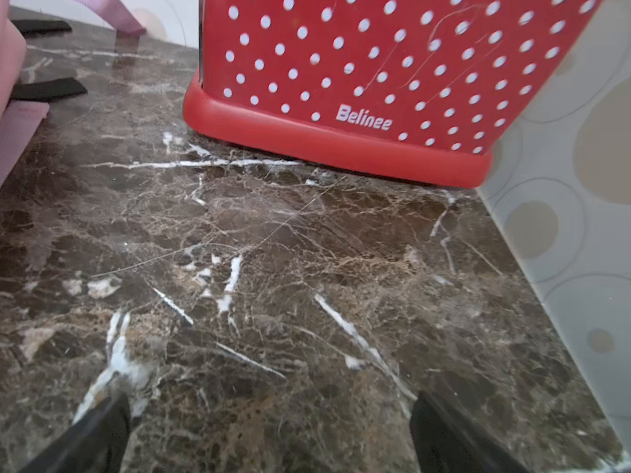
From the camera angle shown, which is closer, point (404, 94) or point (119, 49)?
point (404, 94)

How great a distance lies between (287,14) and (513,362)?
0.822 ft

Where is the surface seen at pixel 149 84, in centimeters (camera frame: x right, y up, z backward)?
(-16.6, 14.1, -27.7)

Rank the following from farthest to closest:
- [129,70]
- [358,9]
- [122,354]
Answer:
[129,70] > [358,9] > [122,354]

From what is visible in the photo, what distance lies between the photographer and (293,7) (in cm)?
18.3

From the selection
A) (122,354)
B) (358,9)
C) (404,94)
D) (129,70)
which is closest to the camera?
(122,354)

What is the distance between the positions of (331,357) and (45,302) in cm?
15.6

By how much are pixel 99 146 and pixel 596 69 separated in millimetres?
440

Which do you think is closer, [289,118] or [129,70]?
[289,118]

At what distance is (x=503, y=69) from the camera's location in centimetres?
22.7

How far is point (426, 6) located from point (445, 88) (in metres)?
0.055

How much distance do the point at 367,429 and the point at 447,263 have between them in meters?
0.140

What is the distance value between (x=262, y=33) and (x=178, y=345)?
18.5 centimetres

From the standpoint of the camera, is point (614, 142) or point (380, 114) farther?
point (614, 142)

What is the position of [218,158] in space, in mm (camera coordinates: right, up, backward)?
(-82, 61, -242)

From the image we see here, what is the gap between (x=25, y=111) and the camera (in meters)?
0.201

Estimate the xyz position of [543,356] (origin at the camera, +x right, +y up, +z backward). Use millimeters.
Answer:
(149, -75, -224)

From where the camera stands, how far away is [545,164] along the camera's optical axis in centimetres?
35.2

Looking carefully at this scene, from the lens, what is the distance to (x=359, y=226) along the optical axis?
0.245 metres

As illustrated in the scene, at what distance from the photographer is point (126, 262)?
6.40 inches

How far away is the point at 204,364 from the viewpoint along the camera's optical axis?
14.5 cm

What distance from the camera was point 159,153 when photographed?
224 mm

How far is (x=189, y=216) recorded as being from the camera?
19.8cm
